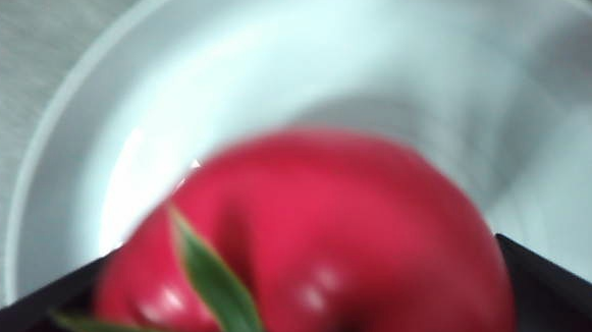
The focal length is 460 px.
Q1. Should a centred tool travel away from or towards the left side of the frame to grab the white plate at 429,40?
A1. away from

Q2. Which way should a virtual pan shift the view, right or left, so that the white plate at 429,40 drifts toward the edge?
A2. left

